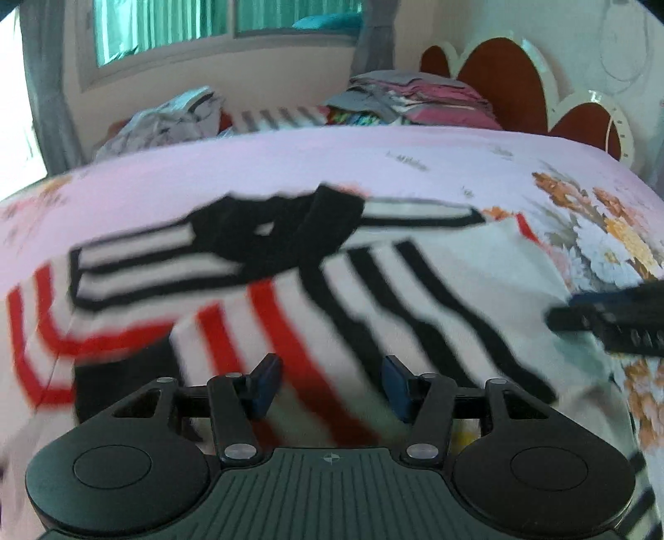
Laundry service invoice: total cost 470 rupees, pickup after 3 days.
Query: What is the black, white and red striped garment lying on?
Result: The striped garment is lying on a bed with a floral sheet.
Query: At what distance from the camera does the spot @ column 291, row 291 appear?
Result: ~19.8 centimetres
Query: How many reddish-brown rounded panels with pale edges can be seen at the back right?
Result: Three panels
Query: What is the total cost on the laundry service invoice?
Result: The total cost is 470 rupees.
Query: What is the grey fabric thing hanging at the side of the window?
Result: It is a curtain.
